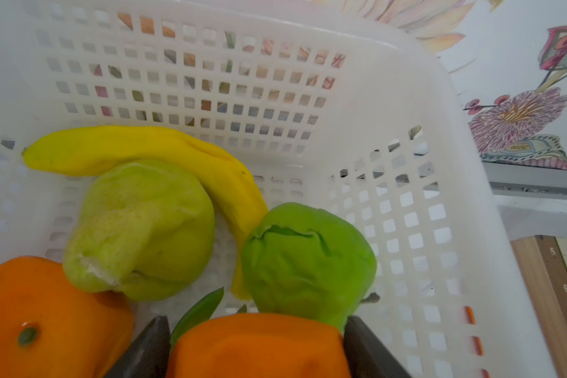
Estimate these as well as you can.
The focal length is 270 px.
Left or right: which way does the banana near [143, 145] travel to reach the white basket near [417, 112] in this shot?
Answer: Right
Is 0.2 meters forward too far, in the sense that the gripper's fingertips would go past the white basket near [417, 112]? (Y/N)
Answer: Y
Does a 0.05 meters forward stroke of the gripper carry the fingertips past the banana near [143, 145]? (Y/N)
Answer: N
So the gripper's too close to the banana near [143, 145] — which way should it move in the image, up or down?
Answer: Down
